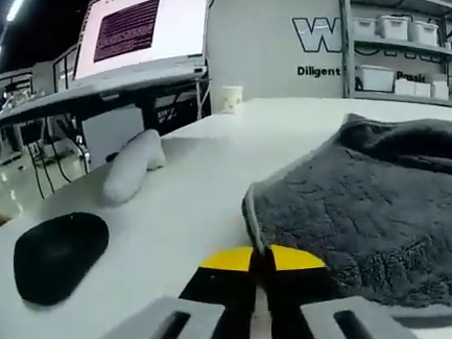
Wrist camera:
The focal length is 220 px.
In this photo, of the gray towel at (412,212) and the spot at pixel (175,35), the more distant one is the spot at pixel (175,35).
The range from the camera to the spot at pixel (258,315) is 10 cm.
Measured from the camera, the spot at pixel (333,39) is 210 cm away.
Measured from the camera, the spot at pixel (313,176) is 22 cm away.
